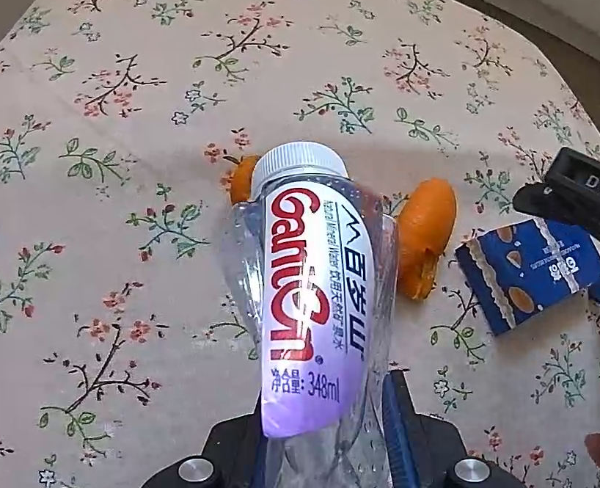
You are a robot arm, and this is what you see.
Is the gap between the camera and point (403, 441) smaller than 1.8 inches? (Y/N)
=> N
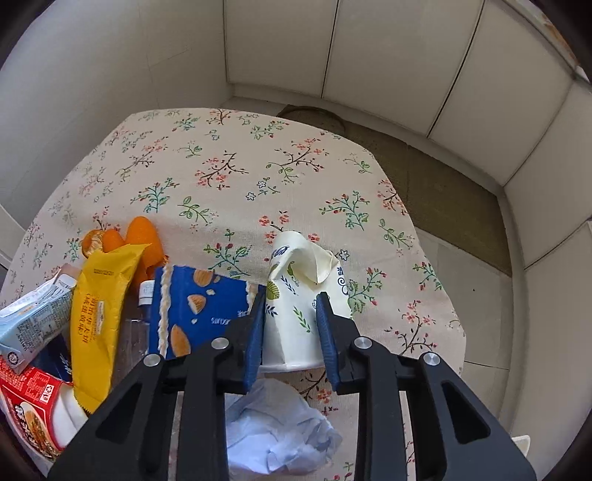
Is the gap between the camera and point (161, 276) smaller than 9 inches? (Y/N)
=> Y
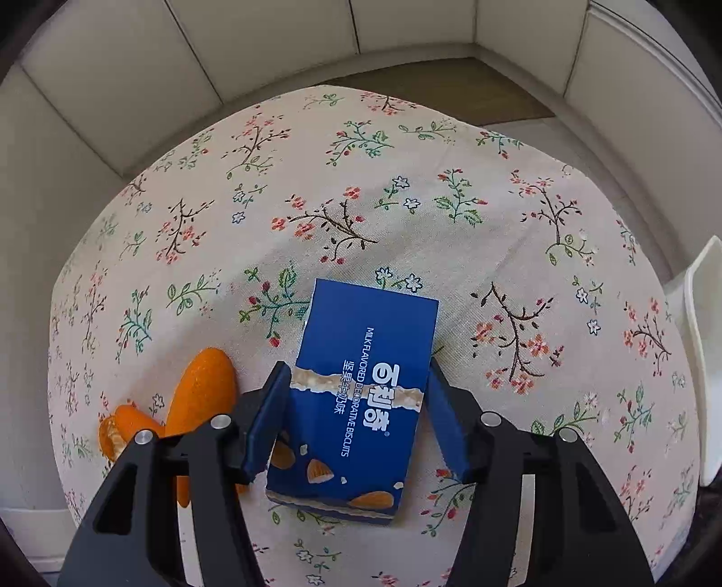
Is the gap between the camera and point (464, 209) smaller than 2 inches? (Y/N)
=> N
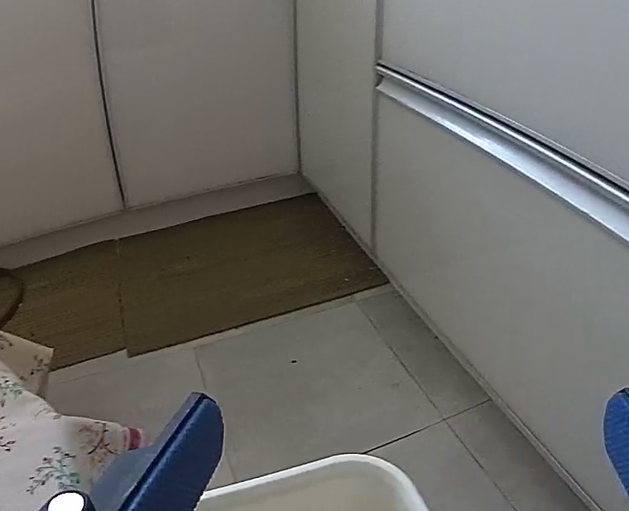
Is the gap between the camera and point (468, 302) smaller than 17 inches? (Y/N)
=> N
